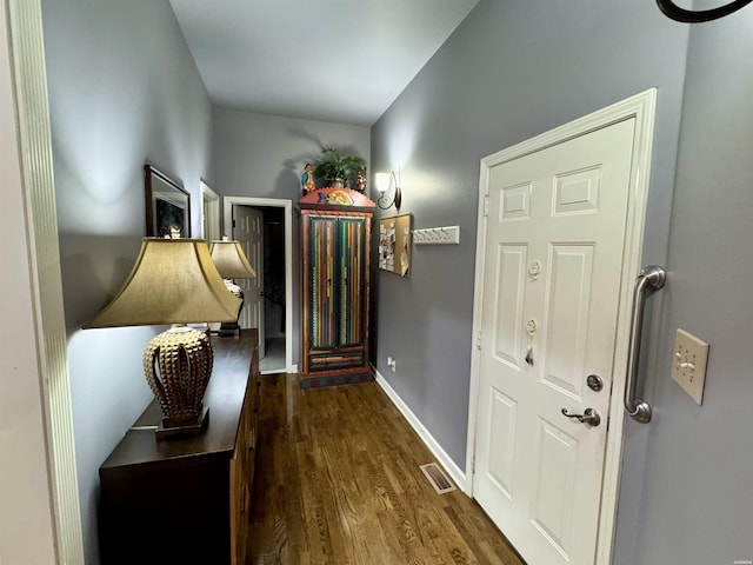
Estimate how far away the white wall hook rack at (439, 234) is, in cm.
229.9
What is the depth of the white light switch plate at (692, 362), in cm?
87.8
